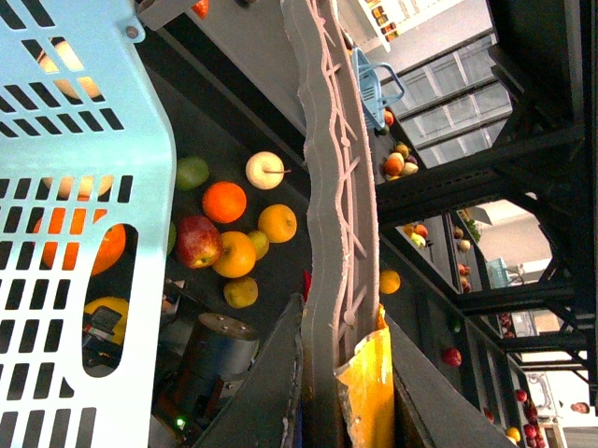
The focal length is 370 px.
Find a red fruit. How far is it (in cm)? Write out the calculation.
Pixel: (198, 237)
Endpoints: (199, 216), (199, 268)
Size in the image = 268 - 216 = 52 px
True size ≈ 8.6 cm
Distance from the camera = focal length * true size / size in the image = 370 * 8.6 / 52 = 61.2 cm
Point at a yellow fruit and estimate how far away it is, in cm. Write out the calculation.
Pixel: (239, 289)
Endpoints: (225, 297), (257, 287)
Size in the image = sqrt((257 - 225)^2 + (297 - 287)^2) = 34 px
True size ≈ 6.1 cm
Distance from the camera = focal length * true size / size in the image = 370 * 6.1 / 34 = 66.4 cm
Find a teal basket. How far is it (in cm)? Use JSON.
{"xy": [86, 126], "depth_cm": 25.2}
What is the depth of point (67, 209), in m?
0.273
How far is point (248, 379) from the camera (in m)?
0.066
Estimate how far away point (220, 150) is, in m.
0.777
